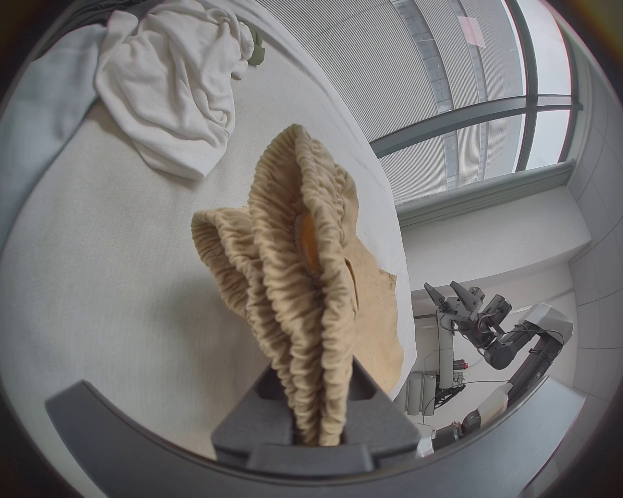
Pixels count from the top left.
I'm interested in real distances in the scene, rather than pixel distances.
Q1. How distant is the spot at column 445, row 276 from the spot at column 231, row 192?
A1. 204.6 cm.

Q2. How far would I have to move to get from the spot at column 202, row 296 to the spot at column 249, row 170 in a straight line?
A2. 11.5 cm.

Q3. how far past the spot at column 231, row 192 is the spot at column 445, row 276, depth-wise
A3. 135.6 cm.

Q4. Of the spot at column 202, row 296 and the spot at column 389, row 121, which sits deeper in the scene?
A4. The spot at column 389, row 121.

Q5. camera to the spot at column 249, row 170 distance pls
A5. 14.2 cm.

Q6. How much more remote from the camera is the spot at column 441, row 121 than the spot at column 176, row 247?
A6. 76.8 cm.

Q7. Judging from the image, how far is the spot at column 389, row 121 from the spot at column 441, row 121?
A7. 40.9 cm.

